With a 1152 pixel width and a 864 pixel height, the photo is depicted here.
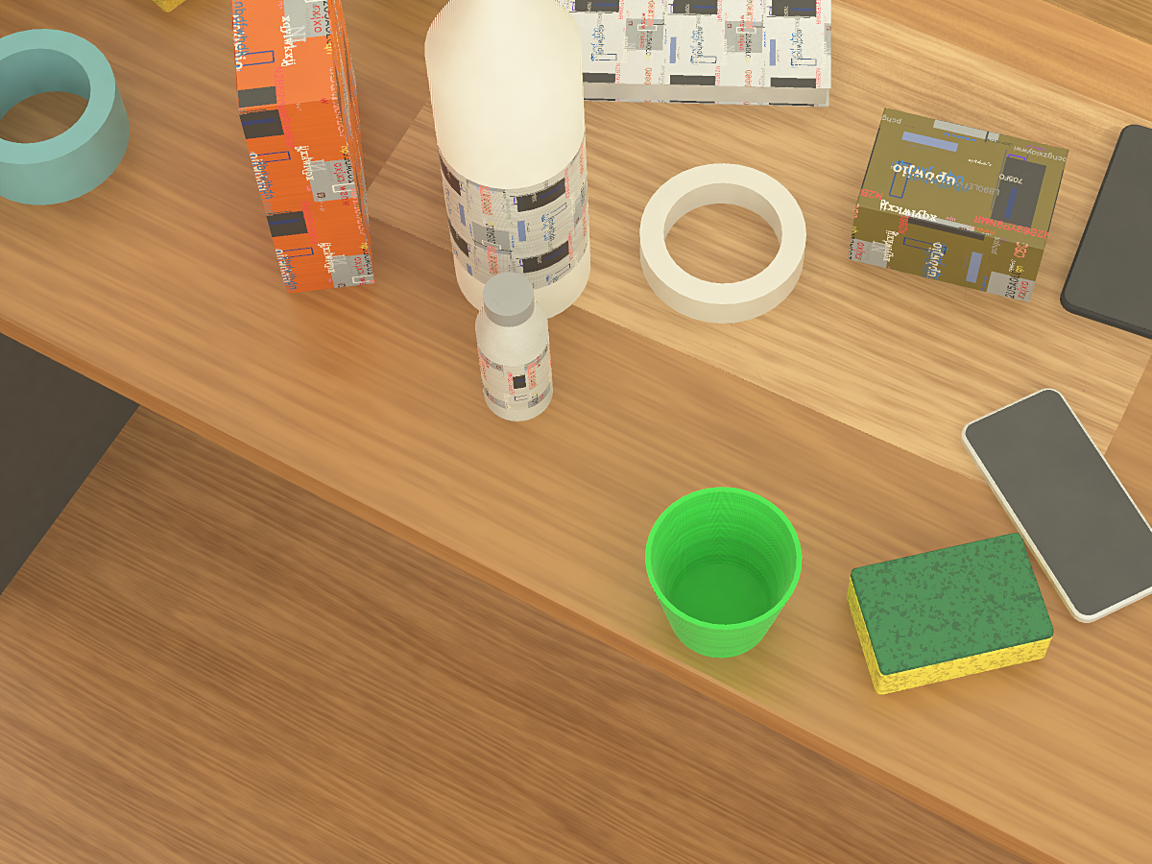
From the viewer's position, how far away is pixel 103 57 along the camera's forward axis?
1.540 m

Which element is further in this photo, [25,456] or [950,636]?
[25,456]

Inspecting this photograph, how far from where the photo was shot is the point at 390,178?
1.546m

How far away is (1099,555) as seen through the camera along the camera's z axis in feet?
4.582

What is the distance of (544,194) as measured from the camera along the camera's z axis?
1.368 metres

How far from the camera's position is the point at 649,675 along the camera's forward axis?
2.145 m

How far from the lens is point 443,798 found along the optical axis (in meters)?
2.096

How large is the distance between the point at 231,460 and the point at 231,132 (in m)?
0.737

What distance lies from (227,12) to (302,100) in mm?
316

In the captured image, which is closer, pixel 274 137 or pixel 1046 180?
pixel 274 137

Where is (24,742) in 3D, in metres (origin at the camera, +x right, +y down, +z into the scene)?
(-0.504, 0.284, 2.132)

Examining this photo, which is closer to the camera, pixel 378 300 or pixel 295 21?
pixel 295 21

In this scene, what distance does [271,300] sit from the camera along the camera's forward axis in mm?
1506

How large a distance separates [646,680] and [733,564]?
754mm

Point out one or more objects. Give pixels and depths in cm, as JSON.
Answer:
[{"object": "box", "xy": [956, 204], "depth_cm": 144.8}]

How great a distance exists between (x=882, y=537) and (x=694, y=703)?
743 millimetres

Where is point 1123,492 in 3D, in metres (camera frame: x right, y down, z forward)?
(0.333, 0.037, 1.415)

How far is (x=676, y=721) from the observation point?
2.123 meters
